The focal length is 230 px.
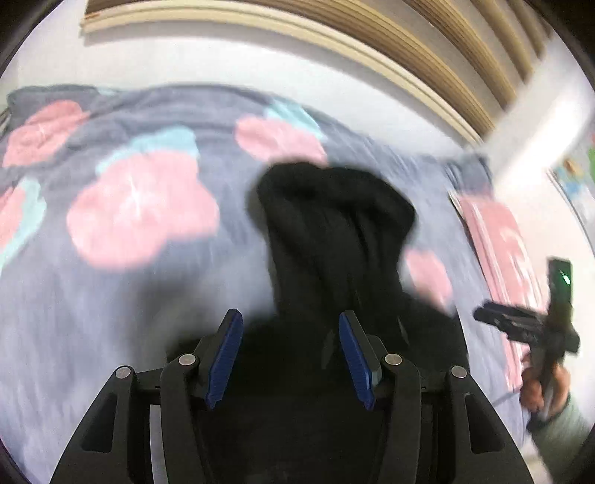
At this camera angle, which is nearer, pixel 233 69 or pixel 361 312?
pixel 361 312

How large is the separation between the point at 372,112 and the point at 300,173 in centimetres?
44.2

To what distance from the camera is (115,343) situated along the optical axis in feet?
0.539

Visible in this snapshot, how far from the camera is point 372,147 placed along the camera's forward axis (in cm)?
57.1

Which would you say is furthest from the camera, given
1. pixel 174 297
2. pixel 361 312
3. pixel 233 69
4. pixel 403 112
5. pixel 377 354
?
pixel 403 112

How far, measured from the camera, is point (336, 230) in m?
0.362

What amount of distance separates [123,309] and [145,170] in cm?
20.8

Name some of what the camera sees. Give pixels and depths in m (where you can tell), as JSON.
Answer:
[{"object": "pink folded cloth", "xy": [498, 238]}, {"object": "wooden slatted headboard", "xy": [372, 41]}, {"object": "black garment", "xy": [335, 238], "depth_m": 0.354}]

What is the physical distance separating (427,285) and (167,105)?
667 mm

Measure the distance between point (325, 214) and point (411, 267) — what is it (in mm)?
203

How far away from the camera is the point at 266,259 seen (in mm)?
295

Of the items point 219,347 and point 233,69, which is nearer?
point 219,347

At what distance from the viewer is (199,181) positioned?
0.307 meters

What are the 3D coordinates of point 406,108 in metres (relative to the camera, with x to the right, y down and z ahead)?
(0.350, -0.445, 0.552)

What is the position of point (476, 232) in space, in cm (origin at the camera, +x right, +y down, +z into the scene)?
(59.6, -6.1, 57.2)

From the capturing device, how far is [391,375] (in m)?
0.068

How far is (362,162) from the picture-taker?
0.518m

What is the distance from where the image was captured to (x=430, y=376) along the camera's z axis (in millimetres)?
67
